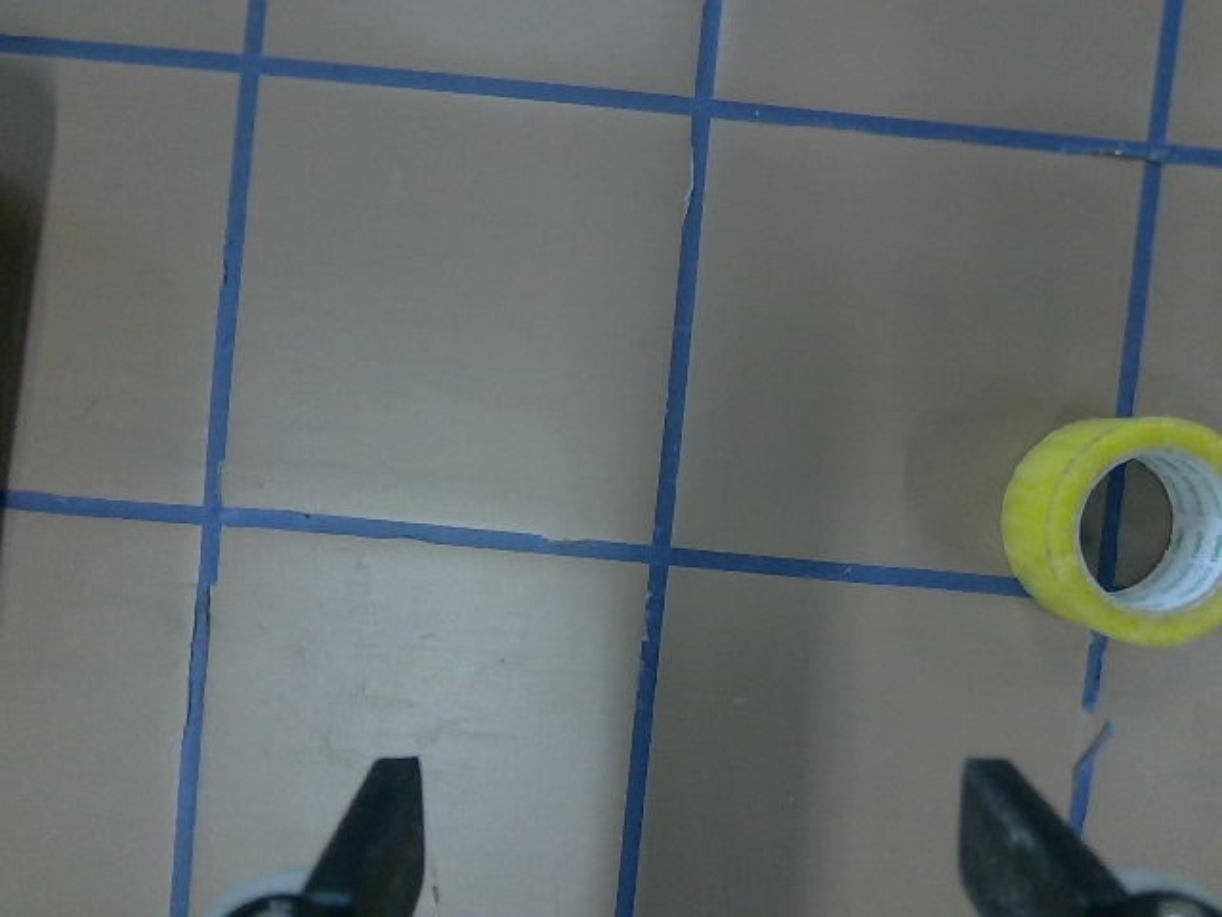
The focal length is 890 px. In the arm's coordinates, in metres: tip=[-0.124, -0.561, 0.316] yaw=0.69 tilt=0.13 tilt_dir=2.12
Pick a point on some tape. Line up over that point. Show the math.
Tape: pixel (1173, 606)
Spot straight below the gripper: (634, 578)
Error right in the image ≈ 0.267 m
Error up in the image ≈ -0.016 m
Image right, in the arm's axes = (cos(yaw), sin(yaw)) = (cos(0.69), sin(0.69)) = (0.771, 0.637)
Image up, in the arm's axes = (-sin(yaw), cos(yaw)) = (-0.637, 0.771)
Move = error right × image right + error up × image up = 0.267 × (0.771, 0.637) + (-0.016) × (-0.637, 0.771) = (0.216, 0.158) m
Goal = tip + move = (-0.124, -0.561) + (0.216, 0.158) = (0.092, -0.403) m
Distance to move = √(0.216² + 0.158²) = 0.268 m
Lined up before the move (within 0.02 m)? 0.268 ≥ 0.02, so no
